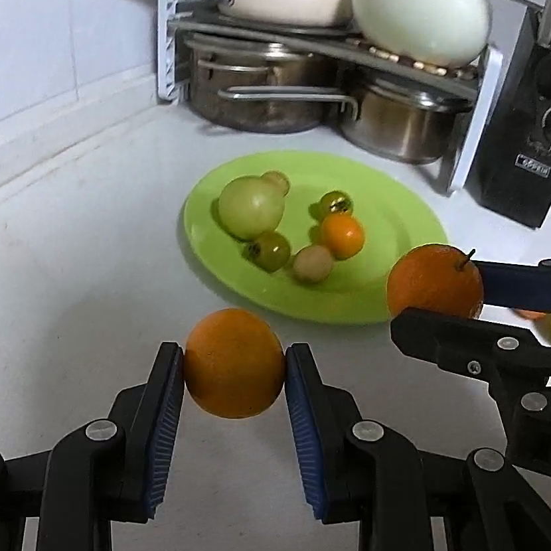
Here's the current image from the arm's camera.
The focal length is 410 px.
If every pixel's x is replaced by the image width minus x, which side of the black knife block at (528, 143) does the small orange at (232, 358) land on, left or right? Right.
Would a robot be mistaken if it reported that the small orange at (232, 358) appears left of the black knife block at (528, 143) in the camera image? No.
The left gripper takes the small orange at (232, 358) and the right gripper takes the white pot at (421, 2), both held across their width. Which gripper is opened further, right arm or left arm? Right arm.
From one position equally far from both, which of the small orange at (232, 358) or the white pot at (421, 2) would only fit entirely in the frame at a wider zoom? The white pot.
